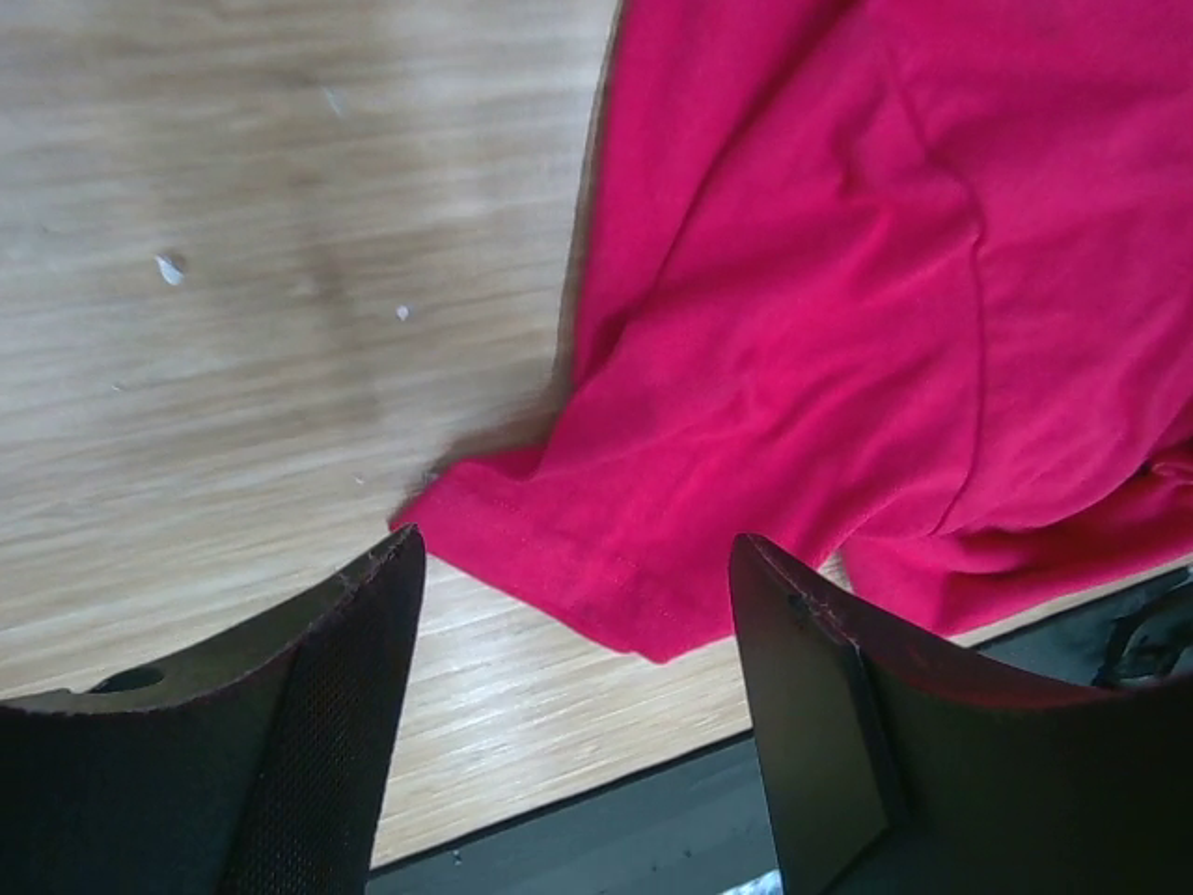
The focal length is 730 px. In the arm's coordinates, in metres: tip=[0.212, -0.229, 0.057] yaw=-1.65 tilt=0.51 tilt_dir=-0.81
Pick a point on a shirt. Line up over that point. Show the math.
Shirt: pixel (562, 560)
Where the gripper would land: (517, 437)
Gap right in the picture ≈ 0.011 m
Gap up in the picture ≈ -0.041 m
Picture right, in the arm's axes = (cos(yaw), sin(yaw)) = (cos(-1.65), sin(-1.65)) = (-0.079, -0.997)
Picture up, in the arm's axes = (-sin(yaw), cos(yaw)) = (0.997, -0.079)
Move = gap right * picture right + gap up * picture up = 0.011 * (-0.079, -0.997) + (-0.041) * (0.997, -0.079) = (-0.042, -0.008) m
Target = tip + move = (0.212, -0.229) + (-0.042, -0.008) = (0.170, -0.237) m
Distance to move = sqrt((-0.042)^2 + (-0.008)^2) = 0.043 m
Already lined up (within 0.02 m)? 0.043 >= 0.02, so no
